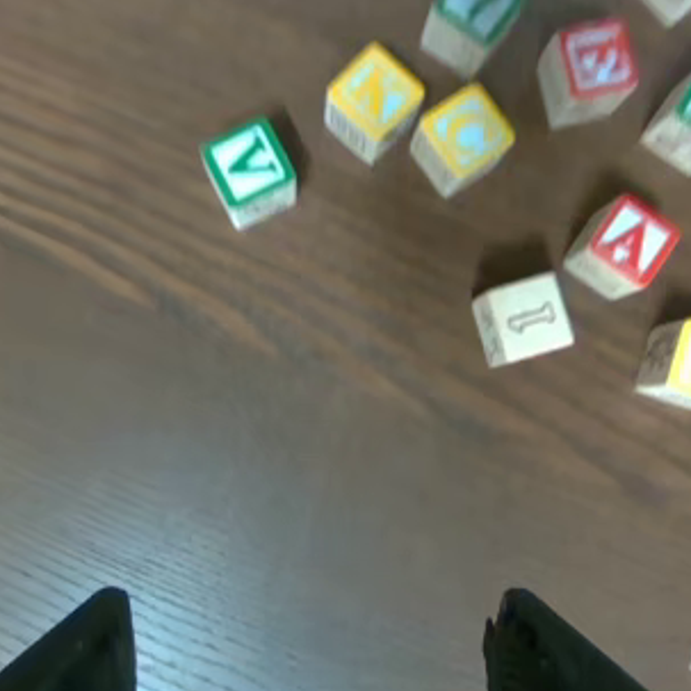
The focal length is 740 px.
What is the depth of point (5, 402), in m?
0.323
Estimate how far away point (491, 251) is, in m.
0.330
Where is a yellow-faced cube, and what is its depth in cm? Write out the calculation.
Location: (466, 133)
Edges: (437, 105), (484, 175)
Apparent span = sqrt((484 - 437)^2 + (175 - 105)^2) = 84 px
Real span ≈ 3.5 cm
Depth = focal length * real span / apparent span = 740 * 3.5 / 84 = 30.8 cm
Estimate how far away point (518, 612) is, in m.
0.086
